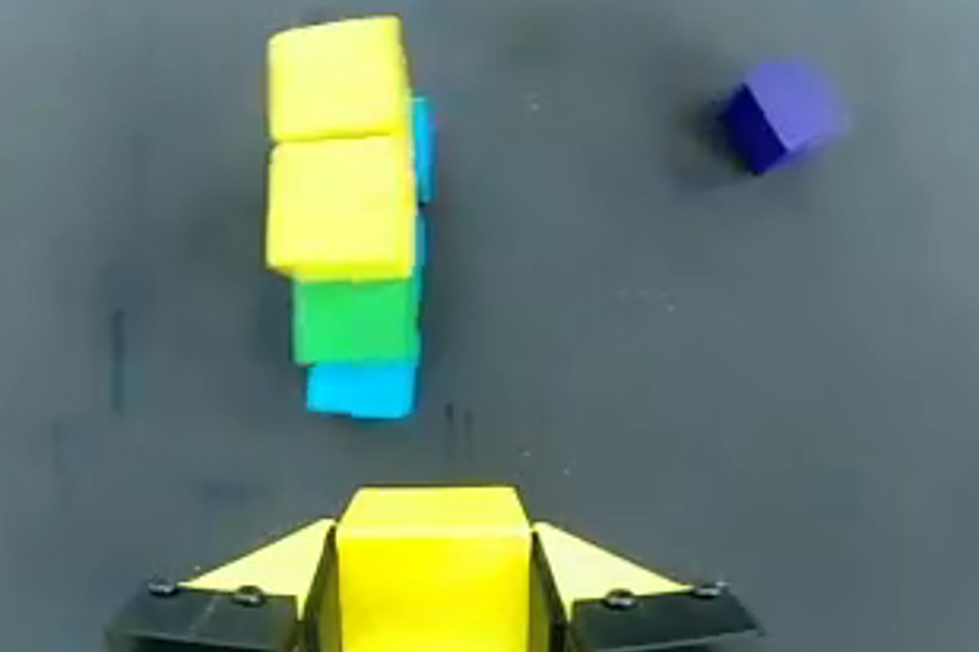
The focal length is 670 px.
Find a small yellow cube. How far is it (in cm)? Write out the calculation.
Location: (334, 74)
Endpoints: (269, 84), (408, 72)
Apparent size = √((408 − 269)² + (84 − 72)²) = 140 px
Physical size ≈ 3.5 cm
Depth = focal length × physical size ÷ apparent size = 670 × 3.5 ÷ 140 = 16.8 cm
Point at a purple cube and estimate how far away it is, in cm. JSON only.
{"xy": [787, 109], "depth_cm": 20.4}
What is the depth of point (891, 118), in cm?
23.0
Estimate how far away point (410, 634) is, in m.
0.096
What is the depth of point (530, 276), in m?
0.235
